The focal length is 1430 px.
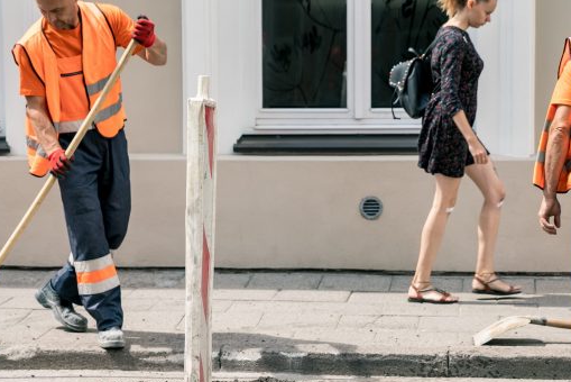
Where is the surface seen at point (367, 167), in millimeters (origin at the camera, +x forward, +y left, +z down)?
(9820, -563, -158)

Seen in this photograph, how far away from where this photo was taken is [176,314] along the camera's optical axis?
28.5ft

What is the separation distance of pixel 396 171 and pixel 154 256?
1802 millimetres

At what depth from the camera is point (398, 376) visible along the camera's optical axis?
24.5ft

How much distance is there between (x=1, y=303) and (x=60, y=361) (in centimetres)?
147

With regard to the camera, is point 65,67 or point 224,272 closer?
point 65,67

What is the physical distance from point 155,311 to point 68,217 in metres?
1.29

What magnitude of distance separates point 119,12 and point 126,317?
191 cm

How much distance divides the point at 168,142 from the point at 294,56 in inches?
44.6

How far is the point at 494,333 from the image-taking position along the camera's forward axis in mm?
7622

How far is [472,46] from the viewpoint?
28.9ft

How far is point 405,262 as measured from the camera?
987cm

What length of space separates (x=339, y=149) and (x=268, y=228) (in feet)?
2.43

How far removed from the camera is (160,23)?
1004cm

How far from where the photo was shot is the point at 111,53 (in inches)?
304

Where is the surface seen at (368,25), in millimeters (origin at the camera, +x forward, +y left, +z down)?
(10335, -599, -1193)

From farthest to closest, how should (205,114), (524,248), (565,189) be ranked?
1. (524,248)
2. (565,189)
3. (205,114)

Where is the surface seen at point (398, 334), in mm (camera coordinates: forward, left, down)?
(8001, -638, 805)

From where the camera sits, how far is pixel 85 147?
7.67m

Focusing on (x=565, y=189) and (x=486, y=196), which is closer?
(x=565, y=189)

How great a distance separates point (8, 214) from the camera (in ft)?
32.8

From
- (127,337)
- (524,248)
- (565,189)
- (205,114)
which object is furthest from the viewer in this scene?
(524,248)
